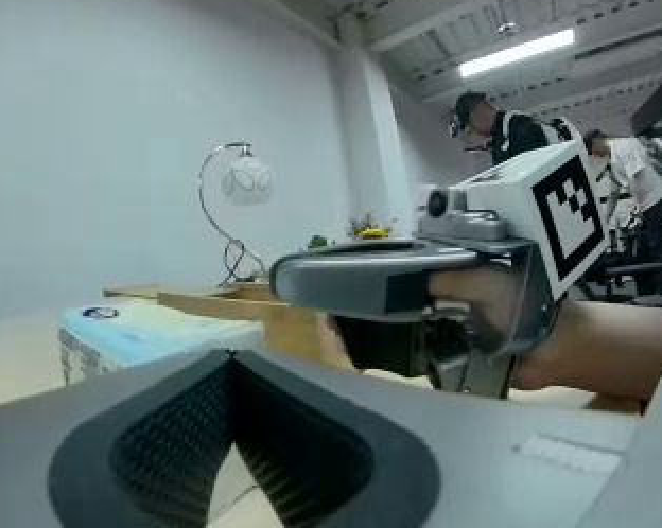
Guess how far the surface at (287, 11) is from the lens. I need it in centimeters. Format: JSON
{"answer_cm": 187.1}
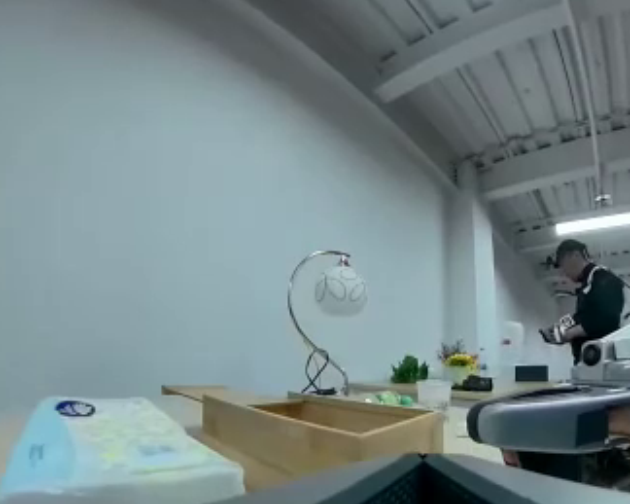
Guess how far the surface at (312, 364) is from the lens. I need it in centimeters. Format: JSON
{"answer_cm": 138.2}
